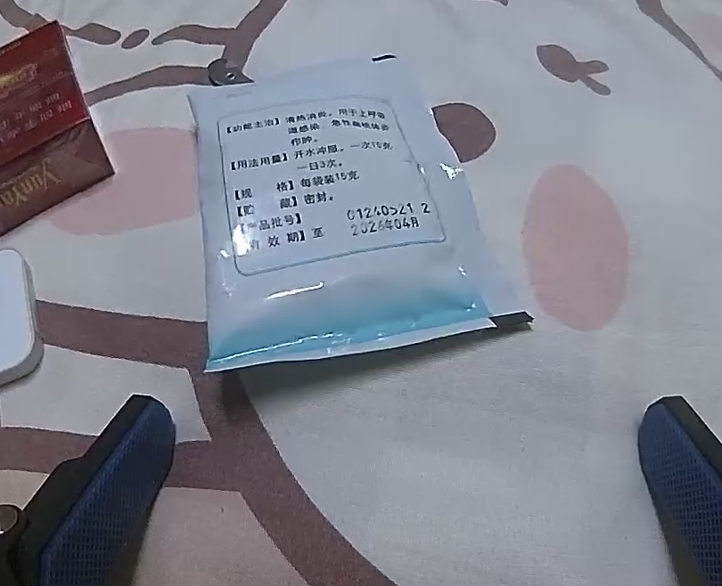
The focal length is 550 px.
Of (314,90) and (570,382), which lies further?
(314,90)

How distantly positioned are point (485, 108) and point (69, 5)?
0.696 feet

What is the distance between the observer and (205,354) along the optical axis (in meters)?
0.12

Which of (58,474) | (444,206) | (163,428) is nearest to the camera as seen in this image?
(58,474)

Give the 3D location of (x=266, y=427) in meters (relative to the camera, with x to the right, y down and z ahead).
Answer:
(-0.019, 0.026, 0.104)

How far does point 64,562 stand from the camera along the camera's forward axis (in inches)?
2.60

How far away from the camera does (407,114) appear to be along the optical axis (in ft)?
0.48

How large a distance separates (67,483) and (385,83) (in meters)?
0.13

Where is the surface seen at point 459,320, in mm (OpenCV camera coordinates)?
(20, 6, 114)

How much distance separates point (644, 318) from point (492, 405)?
41 millimetres

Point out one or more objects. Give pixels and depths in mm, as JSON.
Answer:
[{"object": "sachet", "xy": [335, 211], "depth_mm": 123}]

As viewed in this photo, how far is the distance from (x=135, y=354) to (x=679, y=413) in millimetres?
112

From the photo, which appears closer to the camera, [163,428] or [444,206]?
[163,428]

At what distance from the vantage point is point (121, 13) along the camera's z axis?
0.684 ft

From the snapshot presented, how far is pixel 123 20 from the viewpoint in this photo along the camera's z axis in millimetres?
205

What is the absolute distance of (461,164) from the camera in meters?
0.14

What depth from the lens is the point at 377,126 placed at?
139 mm

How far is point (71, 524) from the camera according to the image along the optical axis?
7.0 cm
